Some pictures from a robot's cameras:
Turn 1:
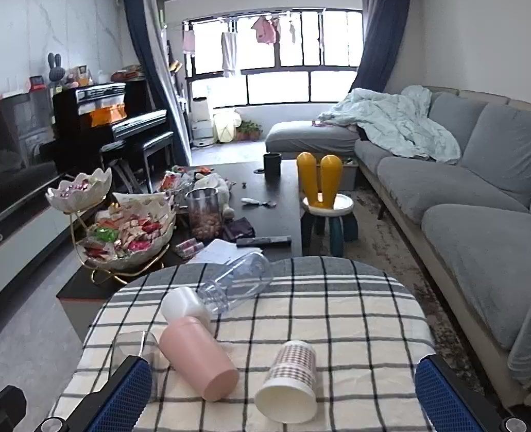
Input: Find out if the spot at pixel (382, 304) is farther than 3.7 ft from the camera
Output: no
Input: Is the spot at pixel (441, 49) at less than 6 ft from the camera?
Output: no
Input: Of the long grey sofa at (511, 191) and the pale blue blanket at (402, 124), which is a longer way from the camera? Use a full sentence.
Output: Comparing the pale blue blanket at (402, 124) and the long grey sofa at (511, 191), the more distant object is the pale blue blanket.
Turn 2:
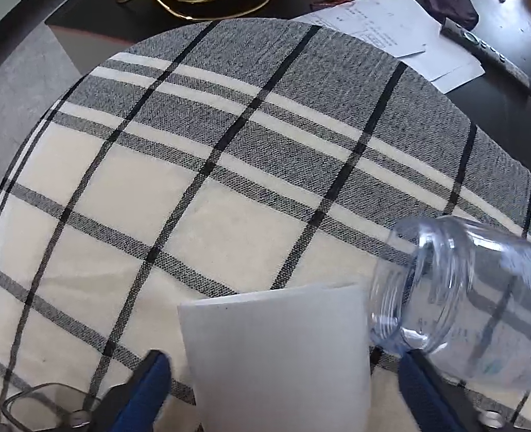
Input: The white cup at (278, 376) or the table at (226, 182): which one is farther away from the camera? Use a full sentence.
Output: In this photo, of the white cup at (278, 376) and the table at (226, 182), the more distant one is the table.
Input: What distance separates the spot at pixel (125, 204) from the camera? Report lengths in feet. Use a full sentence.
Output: The spot at pixel (125, 204) is at a depth of 0.5 ft.
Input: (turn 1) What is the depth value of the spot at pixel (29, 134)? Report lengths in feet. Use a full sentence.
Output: The image puts the spot at pixel (29, 134) at a depth of 6.0 ft.
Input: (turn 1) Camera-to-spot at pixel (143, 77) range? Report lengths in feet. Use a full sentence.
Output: The spot at pixel (143, 77) sits 10.4 ft from the camera.
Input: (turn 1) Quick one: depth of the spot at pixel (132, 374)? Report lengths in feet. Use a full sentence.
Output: Seen from the camera, the spot at pixel (132, 374) lies at a depth of 0.3 ft.
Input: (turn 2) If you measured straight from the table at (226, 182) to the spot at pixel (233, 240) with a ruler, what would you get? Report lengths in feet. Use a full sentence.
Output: The real-world distance between the table at (226, 182) and the spot at pixel (233, 240) is approximately 0.1 ft.
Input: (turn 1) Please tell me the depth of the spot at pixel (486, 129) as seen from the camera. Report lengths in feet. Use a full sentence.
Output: The camera sees the spot at pixel (486, 129) at a depth of 5.0 ft.
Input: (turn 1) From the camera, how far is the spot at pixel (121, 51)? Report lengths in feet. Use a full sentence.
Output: The depth of the spot at pixel (121, 51) is 10.3 ft.
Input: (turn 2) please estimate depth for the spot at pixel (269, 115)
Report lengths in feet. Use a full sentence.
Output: The spot at pixel (269, 115) has a depth from the camera of 0.6 ft.
